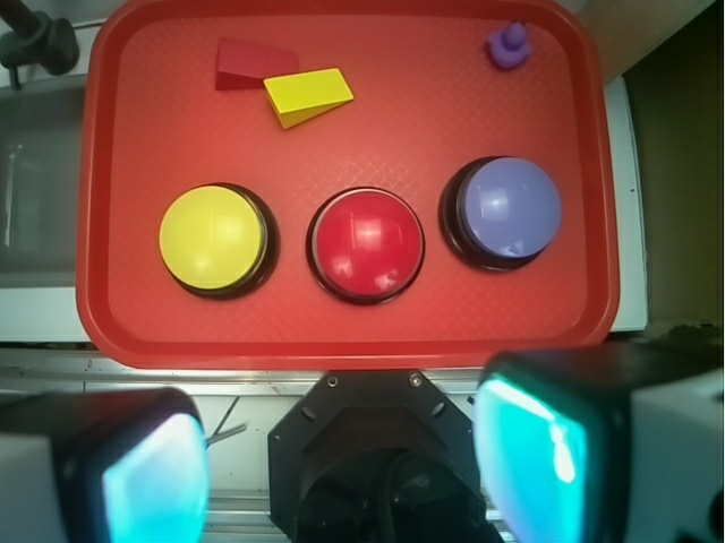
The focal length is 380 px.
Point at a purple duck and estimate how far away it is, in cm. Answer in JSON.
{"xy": [510, 44], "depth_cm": 28.2}
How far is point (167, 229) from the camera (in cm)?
25.4
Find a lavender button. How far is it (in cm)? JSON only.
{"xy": [503, 209], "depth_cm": 25.9}
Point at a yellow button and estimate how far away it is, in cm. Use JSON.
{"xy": [214, 239], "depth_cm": 25.3}
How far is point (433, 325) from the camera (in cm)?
28.8
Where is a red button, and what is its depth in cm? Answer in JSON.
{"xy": [367, 246], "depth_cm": 25.7}
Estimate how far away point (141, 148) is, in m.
0.288
